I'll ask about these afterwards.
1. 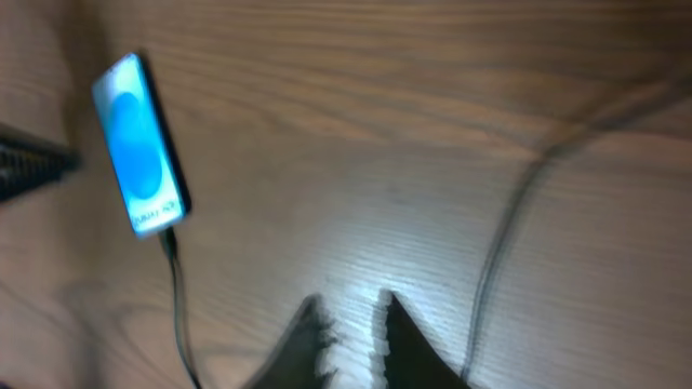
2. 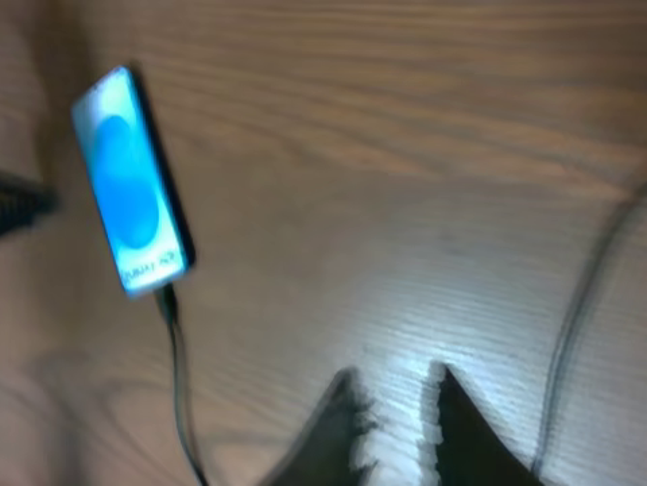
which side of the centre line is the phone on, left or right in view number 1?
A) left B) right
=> A) left
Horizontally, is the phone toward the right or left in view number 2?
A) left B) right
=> A) left
